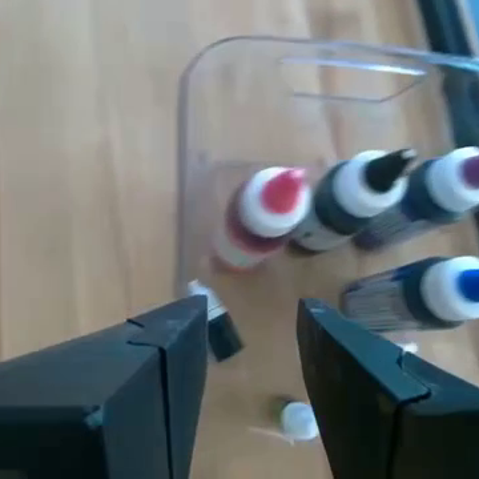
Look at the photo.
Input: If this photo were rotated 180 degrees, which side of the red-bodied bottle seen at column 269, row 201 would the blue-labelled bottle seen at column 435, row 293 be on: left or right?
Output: left
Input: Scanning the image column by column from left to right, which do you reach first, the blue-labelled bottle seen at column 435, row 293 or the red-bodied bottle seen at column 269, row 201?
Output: the red-bodied bottle
